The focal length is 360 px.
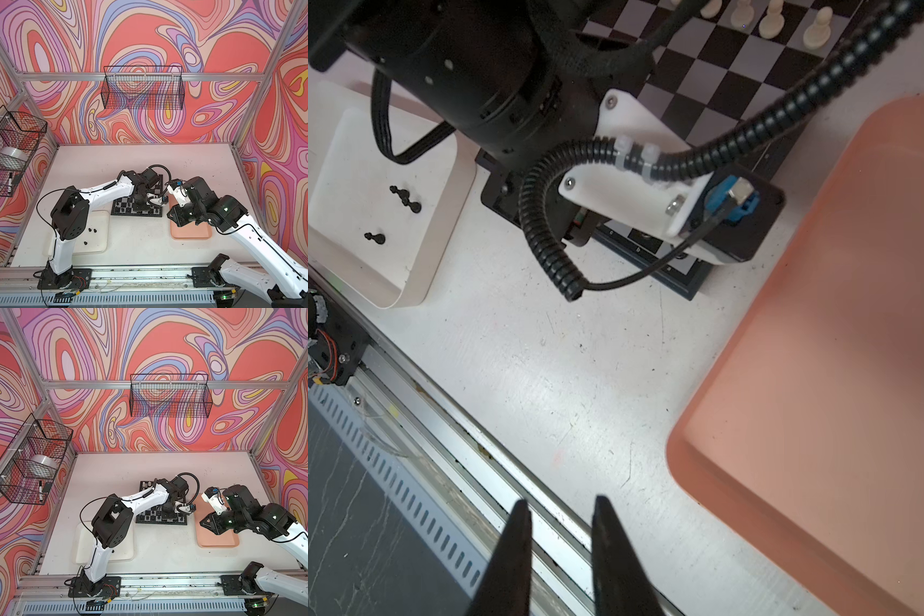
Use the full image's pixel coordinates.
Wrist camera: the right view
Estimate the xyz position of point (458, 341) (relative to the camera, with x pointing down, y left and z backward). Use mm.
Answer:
(33, 167, -361)

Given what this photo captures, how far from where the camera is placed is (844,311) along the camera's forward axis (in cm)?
27.9

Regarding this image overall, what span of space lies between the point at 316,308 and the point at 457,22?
0.436 m

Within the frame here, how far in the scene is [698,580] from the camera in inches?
11.29

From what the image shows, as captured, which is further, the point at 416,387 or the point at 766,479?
the point at 416,387

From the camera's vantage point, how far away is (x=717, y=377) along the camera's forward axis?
0.295 m

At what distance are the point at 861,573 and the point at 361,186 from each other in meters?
0.589

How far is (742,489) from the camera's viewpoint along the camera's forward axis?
28.3 centimetres

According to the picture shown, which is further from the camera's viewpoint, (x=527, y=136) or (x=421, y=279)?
(x=421, y=279)

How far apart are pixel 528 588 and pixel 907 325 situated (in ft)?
0.942

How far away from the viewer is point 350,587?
0.363 m

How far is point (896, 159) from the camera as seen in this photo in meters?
0.281

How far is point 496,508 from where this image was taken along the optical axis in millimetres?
335

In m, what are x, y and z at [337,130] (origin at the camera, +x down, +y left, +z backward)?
(-0.225, 0.377, -0.438)

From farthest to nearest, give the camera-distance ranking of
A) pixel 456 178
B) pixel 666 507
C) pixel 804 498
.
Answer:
pixel 456 178
pixel 666 507
pixel 804 498

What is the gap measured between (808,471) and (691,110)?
263mm

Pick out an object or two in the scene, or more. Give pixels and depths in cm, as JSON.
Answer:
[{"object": "white tray", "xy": [417, 281], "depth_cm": 35.2}]

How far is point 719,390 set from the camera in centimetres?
29.4
